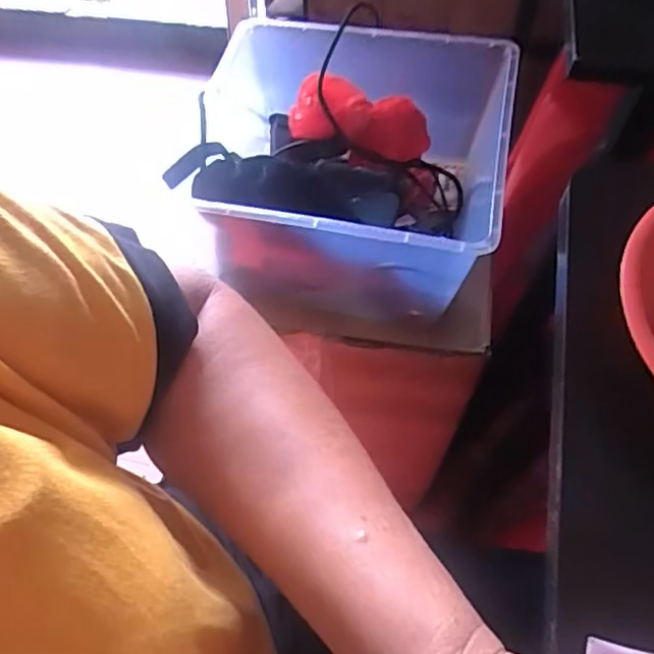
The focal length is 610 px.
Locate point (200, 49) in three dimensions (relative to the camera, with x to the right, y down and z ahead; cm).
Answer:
(-36.5, -77.1, 178.1)

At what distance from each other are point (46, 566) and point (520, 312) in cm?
78.4

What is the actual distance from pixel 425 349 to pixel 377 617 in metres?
0.450

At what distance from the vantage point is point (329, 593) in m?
0.214

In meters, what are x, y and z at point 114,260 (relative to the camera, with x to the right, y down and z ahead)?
(-0.091, -0.028, 0.258)

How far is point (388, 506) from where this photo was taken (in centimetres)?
23.5

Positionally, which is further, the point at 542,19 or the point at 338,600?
the point at 542,19

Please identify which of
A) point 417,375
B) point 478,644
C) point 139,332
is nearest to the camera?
point 478,644

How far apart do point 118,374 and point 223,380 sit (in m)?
0.050

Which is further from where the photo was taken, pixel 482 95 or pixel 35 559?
pixel 482 95

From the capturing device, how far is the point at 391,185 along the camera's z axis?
2.175 feet

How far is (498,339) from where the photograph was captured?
87.8cm

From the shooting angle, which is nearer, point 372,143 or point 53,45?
point 372,143

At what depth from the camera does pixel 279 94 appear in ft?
2.581

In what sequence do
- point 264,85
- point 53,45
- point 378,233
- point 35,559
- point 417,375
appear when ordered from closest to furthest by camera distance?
point 35,559 → point 378,233 → point 417,375 → point 264,85 → point 53,45

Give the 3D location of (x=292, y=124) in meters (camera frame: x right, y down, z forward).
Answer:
(-0.043, -0.229, 0.729)

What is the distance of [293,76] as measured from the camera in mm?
762

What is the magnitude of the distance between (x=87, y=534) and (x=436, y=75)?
2.215 feet

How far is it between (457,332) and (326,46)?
0.355 metres

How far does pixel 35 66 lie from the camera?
73.26 inches

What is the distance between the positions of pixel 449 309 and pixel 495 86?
257mm

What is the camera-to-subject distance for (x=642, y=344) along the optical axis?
11.70 inches

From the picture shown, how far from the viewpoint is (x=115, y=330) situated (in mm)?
238
